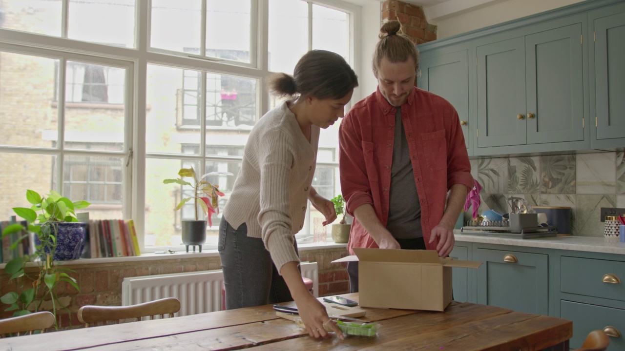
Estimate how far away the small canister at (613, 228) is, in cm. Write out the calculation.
Opposite edges: (612, 215), (612, 239)
Actual span: about 13.9 cm
Apparent span = 239 - 215 = 24 px
Focal length: about 510 px
Distance from the camera = focal length * actual span / apparent span = 510 * 13.9 / 24 = 295.4 cm
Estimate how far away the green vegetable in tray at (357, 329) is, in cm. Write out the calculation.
Opposite edges: (336, 324), (378, 328)
Actual span: about 10.0 cm
Apparent span = sqrt((378 - 336)^2 + (328 - 324)^2) = 42 px
Distance from the camera = focal length * actual span / apparent span = 510 * 10.0 / 42 = 121.4 cm
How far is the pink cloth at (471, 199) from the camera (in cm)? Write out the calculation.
Opposite edges: (480, 184), (472, 218)
Actual span: about 24.6 cm
Apparent span = sqrt((480 - 472)^2 + (218 - 184)^2) = 35 px
Distance from the camera = focal length * actual span / apparent span = 510 * 24.6 / 35 = 358.5 cm
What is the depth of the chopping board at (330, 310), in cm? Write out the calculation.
Opposite edges: (276, 311), (365, 310)
Actual span: about 25.0 cm
Apparent span = sqrt((365 - 276)^2 + (311 - 310)^2) = 89 px
Distance from the camera = focal length * actual span / apparent span = 510 * 25.0 / 89 = 143.3 cm
